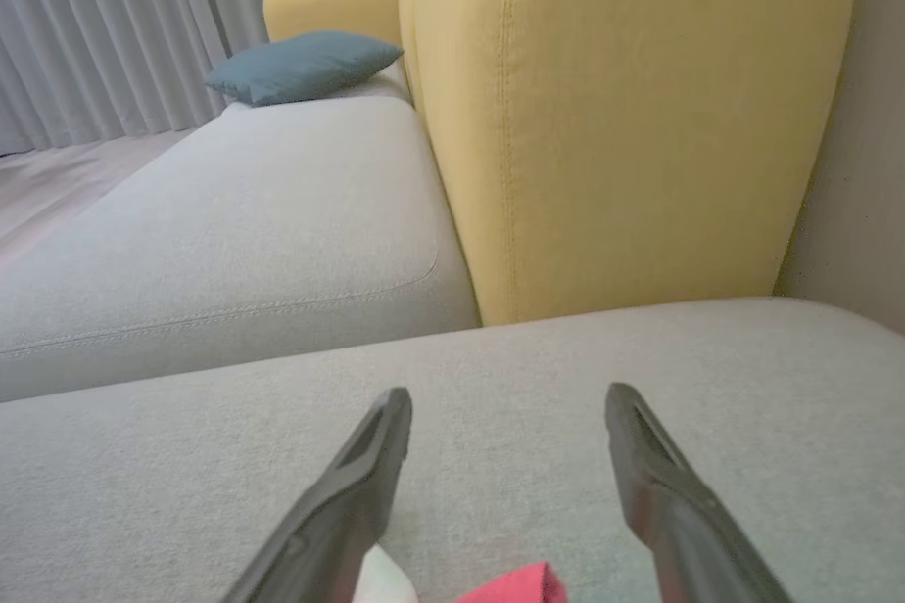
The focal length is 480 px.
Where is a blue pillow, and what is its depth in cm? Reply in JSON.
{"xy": [293, 70], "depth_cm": 131.2}
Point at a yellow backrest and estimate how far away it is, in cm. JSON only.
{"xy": [624, 90], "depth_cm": 35.0}
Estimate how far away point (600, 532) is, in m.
0.200
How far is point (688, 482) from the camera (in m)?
0.080
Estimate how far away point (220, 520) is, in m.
0.212
